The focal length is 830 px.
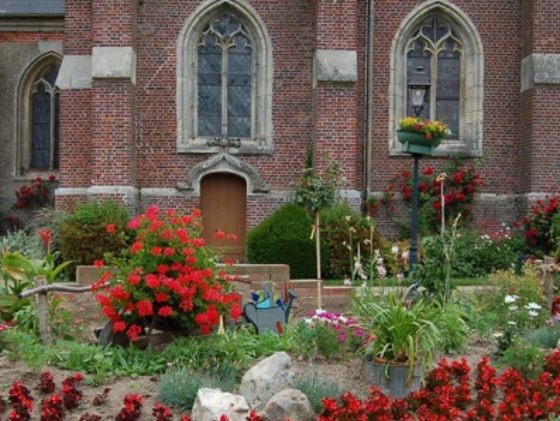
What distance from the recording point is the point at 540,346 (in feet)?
25.3

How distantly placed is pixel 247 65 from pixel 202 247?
10.8 m

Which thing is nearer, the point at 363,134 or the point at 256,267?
the point at 256,267

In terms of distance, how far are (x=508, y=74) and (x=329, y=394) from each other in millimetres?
13798

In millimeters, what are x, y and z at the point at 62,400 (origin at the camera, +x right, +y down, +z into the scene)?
(-1515, 1325, 5607)

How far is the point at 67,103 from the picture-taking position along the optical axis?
16.4 metres

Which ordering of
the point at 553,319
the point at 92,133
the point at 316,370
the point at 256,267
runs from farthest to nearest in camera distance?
1. the point at 92,133
2. the point at 256,267
3. the point at 553,319
4. the point at 316,370

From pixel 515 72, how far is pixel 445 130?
7.42 metres

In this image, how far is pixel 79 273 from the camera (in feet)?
30.6

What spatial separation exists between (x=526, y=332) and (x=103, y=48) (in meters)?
10.6

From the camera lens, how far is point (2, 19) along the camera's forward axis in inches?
809

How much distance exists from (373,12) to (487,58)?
261cm

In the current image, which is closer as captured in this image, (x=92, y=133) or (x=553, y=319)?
(x=553, y=319)

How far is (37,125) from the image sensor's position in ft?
69.6

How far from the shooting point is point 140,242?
22.4 feet

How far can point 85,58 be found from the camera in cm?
1661

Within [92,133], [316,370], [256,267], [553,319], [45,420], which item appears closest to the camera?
[45,420]

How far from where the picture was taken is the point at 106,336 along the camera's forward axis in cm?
709

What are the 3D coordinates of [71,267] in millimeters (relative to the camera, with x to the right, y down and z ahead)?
(-3690, 1005, 14330)

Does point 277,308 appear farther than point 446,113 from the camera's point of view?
No

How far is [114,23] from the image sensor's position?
1593cm

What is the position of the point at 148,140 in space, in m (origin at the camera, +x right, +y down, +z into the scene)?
(-2.67, -1.42, 16.74)

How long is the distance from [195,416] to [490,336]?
3832 millimetres
